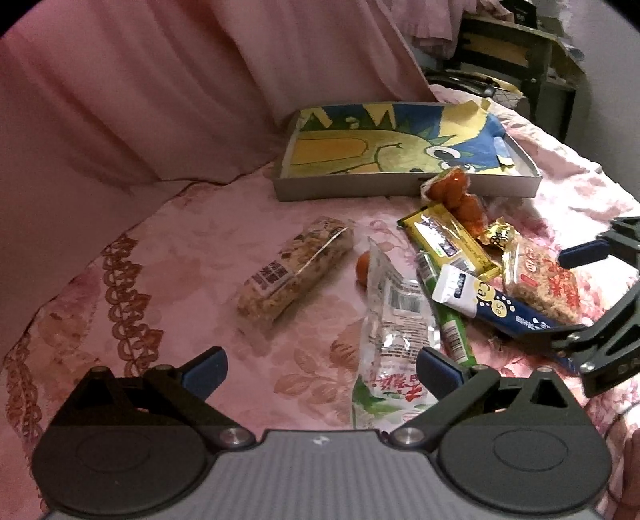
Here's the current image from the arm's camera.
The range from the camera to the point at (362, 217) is 0.326 m.
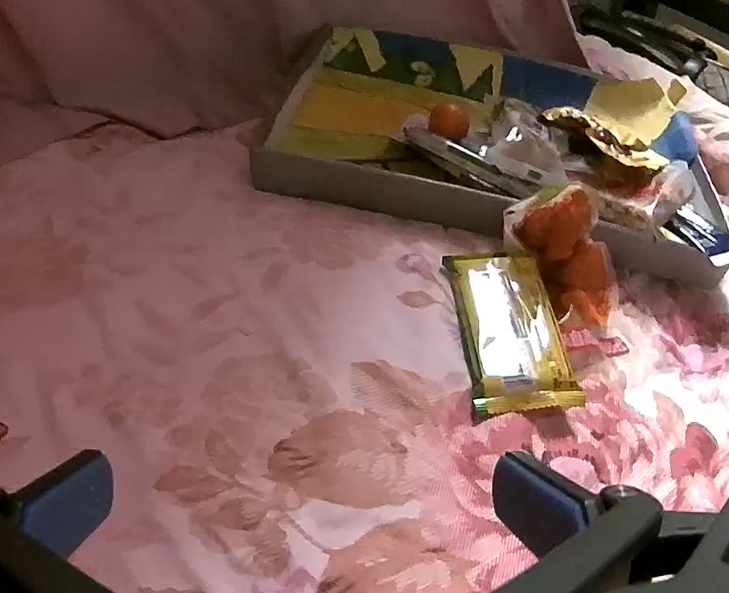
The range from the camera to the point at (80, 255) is 0.317 m.
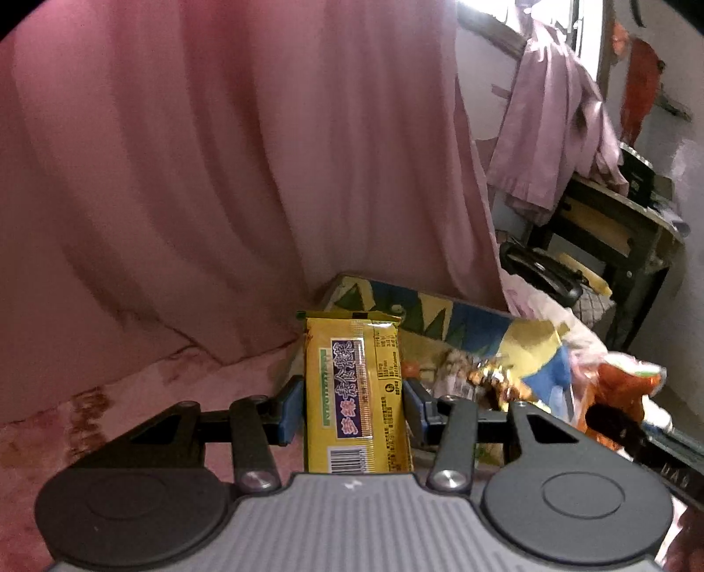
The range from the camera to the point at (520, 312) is 0.476 m.
